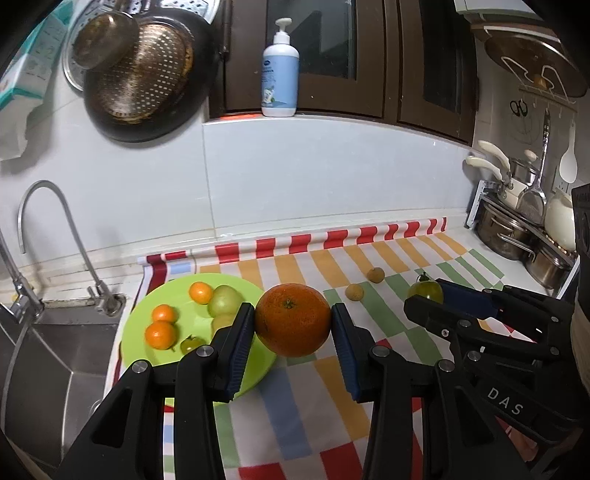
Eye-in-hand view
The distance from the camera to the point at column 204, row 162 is thirty-two centimetres.
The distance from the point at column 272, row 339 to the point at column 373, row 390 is six centimetres.
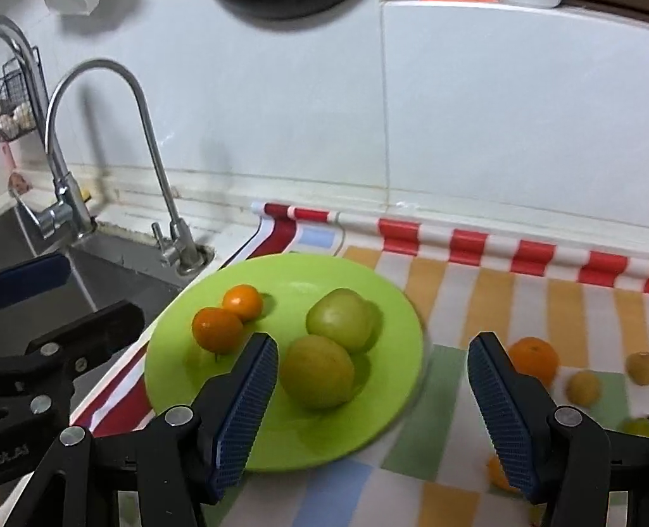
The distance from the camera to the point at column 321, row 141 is thirty-nine centimetres.
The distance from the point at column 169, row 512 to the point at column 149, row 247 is fifty centimetres.
